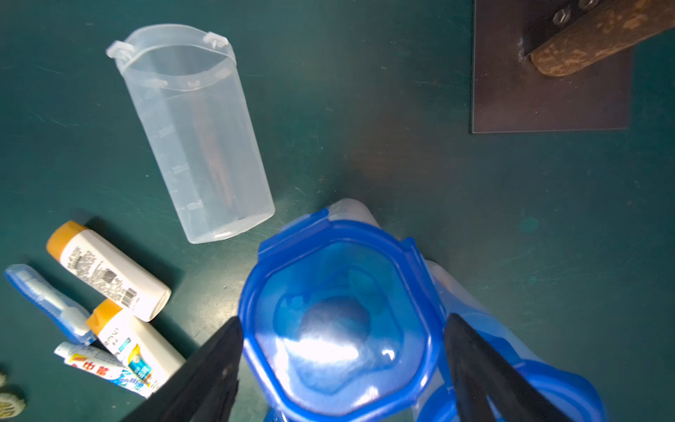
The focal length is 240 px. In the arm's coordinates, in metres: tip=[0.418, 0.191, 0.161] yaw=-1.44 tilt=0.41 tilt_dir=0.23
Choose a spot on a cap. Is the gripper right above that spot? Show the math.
Cap: at (62, 236)
Spot straight below the gripper: (346, 241)
Gap right in the picture ≈ -0.276 m
Gap up in the picture ≈ 0.004 m
Picture right, in the arm's axes = (cos(yaw), sin(yaw)) = (cos(-1.44), sin(-1.44)) = (0.130, -0.991)
Picture up, in the arm's axes = (-sin(yaw), cos(yaw)) = (0.991, 0.130)
Move = gap right × picture right + gap up × picture up = -0.276 × (0.130, -0.991) + 0.004 × (0.991, 0.130) = (-0.032, 0.274) m
Goal = tip + move = (0.418, 0.191) + (-0.032, 0.274) = (0.386, 0.465) m
Distance to move = √((-0.032)² + 0.274²) = 0.276 m
Lined up (within 0.02 m)? 0.276 ≥ 0.02, so no
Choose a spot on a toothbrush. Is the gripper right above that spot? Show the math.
Toothbrush: at (66, 312)
Spot straight below the gripper: (346, 241)
Gap right in the picture ≈ -0.292 m
Gap up in the picture ≈ -0.076 m
Picture right, in the arm's axes = (cos(yaw), sin(yaw)) = (cos(-1.44), sin(-1.44)) = (0.130, -0.991)
Picture up, in the arm's axes = (-sin(yaw), cos(yaw)) = (0.991, 0.130)
Move = gap right × picture right + gap up × picture up = -0.292 × (0.130, -0.991) + (-0.076) × (0.991, 0.130) = (-0.113, 0.279) m
Goal = tip + move = (0.418, 0.191) + (-0.113, 0.279) = (0.305, 0.470) m
Distance to move = √((-0.113)² + 0.279²) = 0.301 m
Lined up (within 0.02 m)? 0.301 ≥ 0.02, so no
